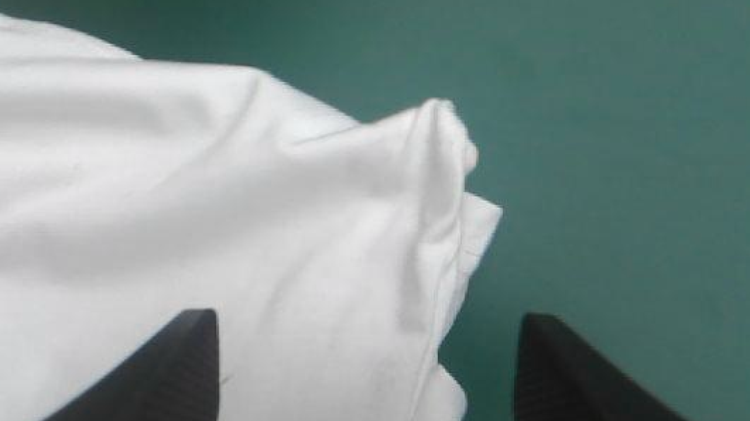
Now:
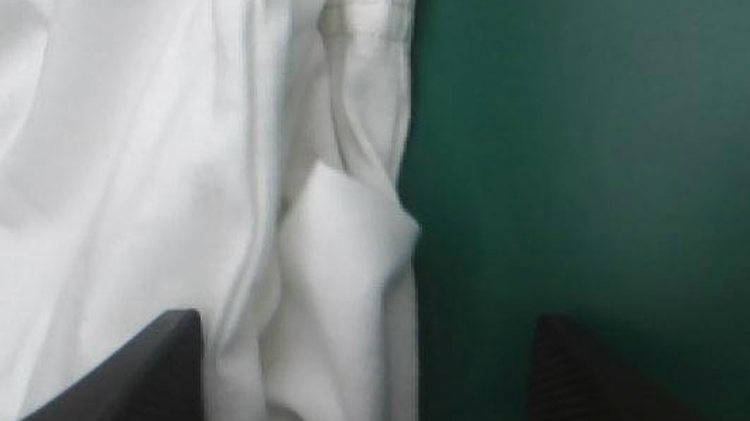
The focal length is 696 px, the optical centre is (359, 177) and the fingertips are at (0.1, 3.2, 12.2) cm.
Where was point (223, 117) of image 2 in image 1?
[411, 333]
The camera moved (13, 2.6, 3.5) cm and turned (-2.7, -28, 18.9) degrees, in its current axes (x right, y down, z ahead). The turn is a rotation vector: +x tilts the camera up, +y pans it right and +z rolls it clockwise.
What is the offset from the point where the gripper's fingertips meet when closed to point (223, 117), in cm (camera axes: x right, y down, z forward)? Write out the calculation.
Same point in image 1: (411, 333)
Lens distortion: small
Corrected for the turn = (411, 333) rotated by (2.7, 28, -18.9) degrees = (846, 232)
Parallax in x = 846 - 223 = 623 px
Pixels from centre = 846 - 359 = 487 px
Depth = (focal length * move right - pixels from centre * move ahead) / parallax = (696 * 13 - 487 * 3.5) / 623 = (9048 - 1704.5) / 623 = 7343.5 / 623 = 11.8 cm
Right of the camera = (x - centre x) * depth / focal length = (223 - 359) * 11.8 / 696 = -2.3 cm
Down from the camera = (y - centre y) * depth / focal length = (117 - 177) * 11.8 / 696 = -1.0 cm
From the fingertips = (right, down, depth) - fingertips = (-2.3, -1.0, 11.8) - (0.1, 3.2, 12.2) = (-2.4, -4.2, -0.4) cm
Would closing now pinch that exact spot? no
